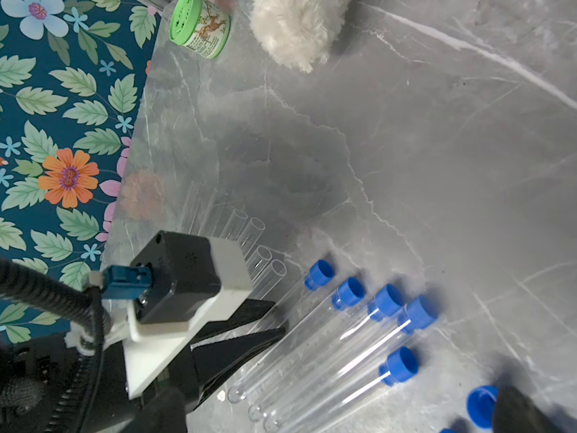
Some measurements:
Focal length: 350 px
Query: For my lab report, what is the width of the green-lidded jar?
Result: 2.8 inches.
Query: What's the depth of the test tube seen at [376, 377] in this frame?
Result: 8.3 inches.
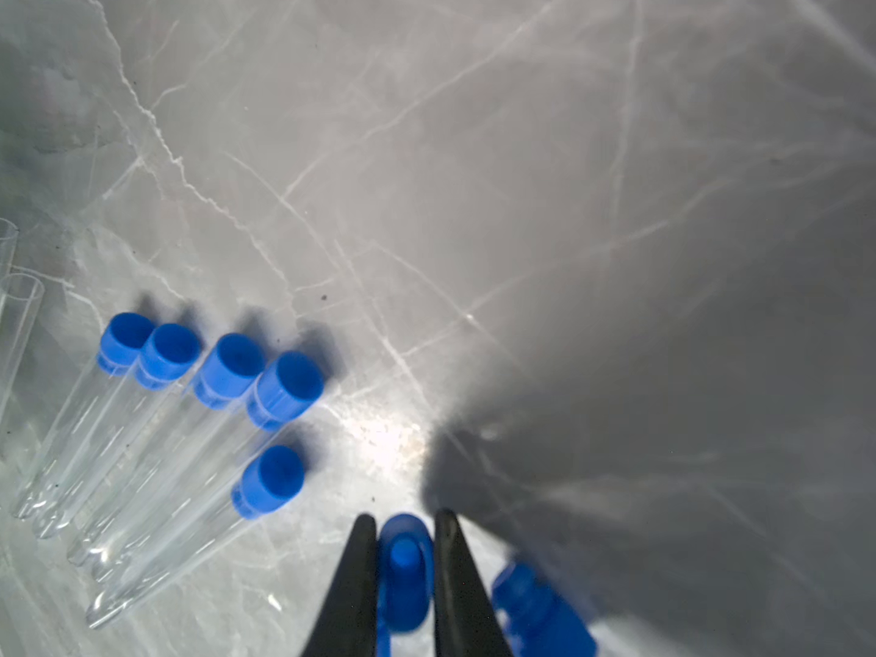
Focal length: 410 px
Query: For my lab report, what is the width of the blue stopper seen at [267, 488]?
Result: 0.6 inches.
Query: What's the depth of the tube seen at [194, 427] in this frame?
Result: 5.9 inches.
